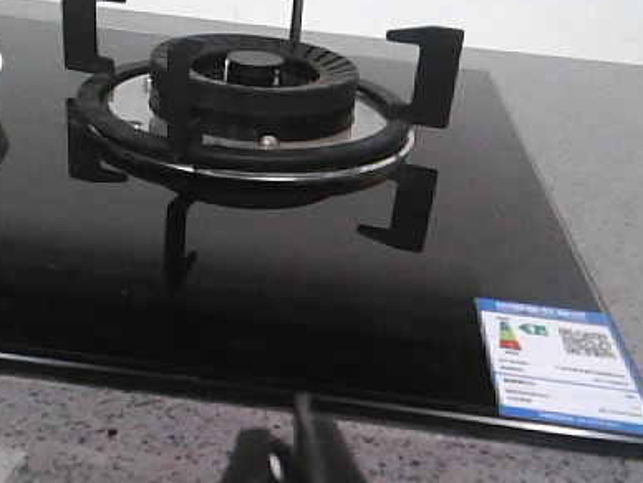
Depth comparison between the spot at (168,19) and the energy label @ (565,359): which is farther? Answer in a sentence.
For the spot at (168,19) versus the energy label @ (565,359), the deeper object is the spot at (168,19).
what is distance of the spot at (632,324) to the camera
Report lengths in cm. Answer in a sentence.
The range from the camera to the spot at (632,324) is 30.6 cm.
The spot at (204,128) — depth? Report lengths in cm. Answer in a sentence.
The distance between the lens and the spot at (204,128) is 39.4 cm.
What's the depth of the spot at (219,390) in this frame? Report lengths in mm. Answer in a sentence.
The camera is separated from the spot at (219,390) by 235 mm.
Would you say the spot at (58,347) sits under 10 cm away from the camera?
nope
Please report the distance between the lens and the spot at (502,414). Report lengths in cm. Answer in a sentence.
The spot at (502,414) appears at a camera distance of 23.7 cm.
